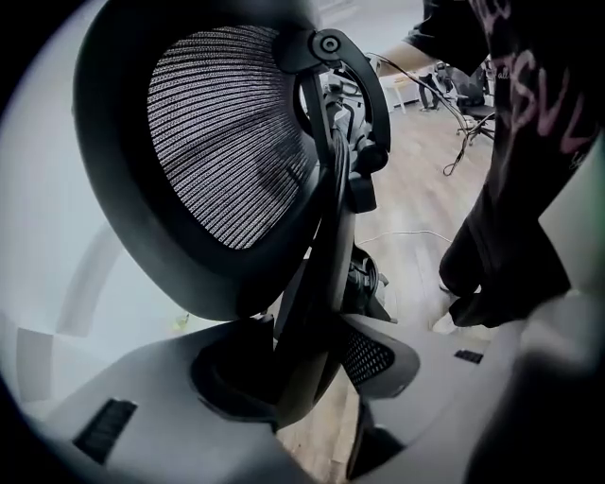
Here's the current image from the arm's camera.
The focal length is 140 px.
farther from camera: the point at column 407, row 181 or the point at column 432, row 297? Reply in plain English.
My answer is the point at column 407, row 181.
What's the camera's distance to the point at column 361, row 227, in millimeters? Reply in plain English.
Looks like 1329 millimetres.
I need to know: is the point at column 368, row 243 over 600 millimetres from the camera?
Yep
Which of these two is further from the camera: the point at column 420, row 192, the point at column 419, row 278? Reply in plain English.
the point at column 420, row 192
